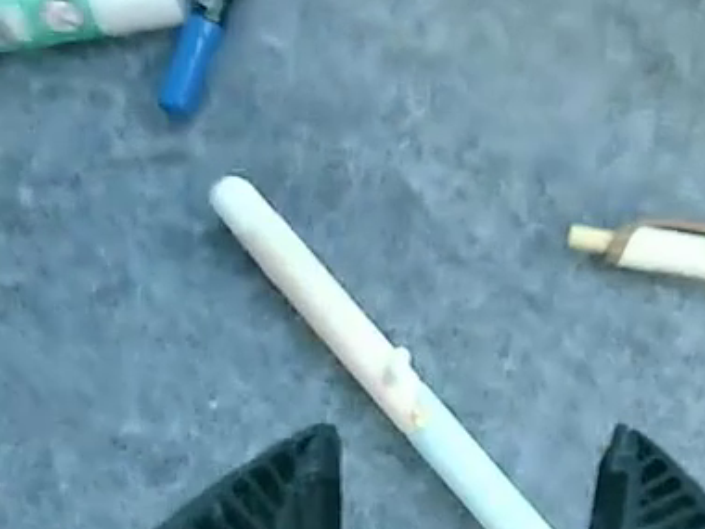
i need the depth for the white pen at (x=399, y=390)
Use meters. Format: JSON
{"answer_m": 0.202}
Between the spot at (x=13, y=167) and the white pen at (x=399, y=390), how far is it, in meters? Format: JSON
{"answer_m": 0.115}
How far is the glue stick at (x=19, y=10) from where the picture was taken, in meters? Format: JSON
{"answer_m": 0.216}
Tell me if the spot at (x=555, y=234) is beyond 0.4 m from the camera. Format: JSON
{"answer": false}
Depth of the spot at (x=13, y=167) from the viewer, in meters? Format: JSON
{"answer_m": 0.224}
